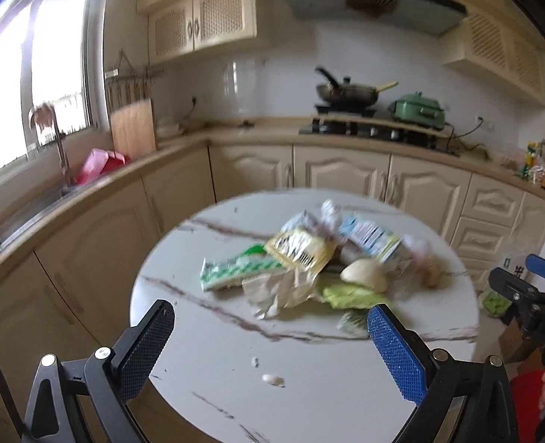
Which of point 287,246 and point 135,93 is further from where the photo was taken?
point 135,93

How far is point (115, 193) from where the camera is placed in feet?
1.87

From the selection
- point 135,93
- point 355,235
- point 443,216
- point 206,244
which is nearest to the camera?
point 355,235

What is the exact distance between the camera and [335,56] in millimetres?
1095

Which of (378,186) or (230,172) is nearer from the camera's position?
(378,186)

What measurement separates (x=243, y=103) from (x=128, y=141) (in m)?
0.82

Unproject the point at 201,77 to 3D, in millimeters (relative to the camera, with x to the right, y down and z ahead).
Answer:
(-490, -1023, 1350)

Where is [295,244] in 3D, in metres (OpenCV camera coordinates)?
(0.033, 0.033, 0.335)

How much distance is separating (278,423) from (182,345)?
146mm

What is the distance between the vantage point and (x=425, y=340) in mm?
211

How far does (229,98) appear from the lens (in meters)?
1.39

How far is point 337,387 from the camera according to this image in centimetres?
18.4

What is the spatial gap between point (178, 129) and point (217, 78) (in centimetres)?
48.4

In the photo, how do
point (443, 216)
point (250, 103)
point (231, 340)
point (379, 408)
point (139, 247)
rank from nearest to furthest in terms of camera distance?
point (379, 408) → point (231, 340) → point (139, 247) → point (443, 216) → point (250, 103)

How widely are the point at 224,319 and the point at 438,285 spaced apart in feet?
1.06

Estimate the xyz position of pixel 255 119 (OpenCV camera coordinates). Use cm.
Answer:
(-10.6, -65.2, 138.3)

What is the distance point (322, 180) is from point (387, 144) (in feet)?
1.03

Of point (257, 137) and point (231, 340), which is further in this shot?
point (257, 137)

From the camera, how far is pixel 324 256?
30.6cm

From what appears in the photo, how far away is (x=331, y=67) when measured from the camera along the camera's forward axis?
113.7 cm

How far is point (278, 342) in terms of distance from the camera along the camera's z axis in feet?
0.79

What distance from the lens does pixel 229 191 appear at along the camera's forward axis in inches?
43.54

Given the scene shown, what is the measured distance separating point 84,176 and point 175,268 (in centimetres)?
73.3
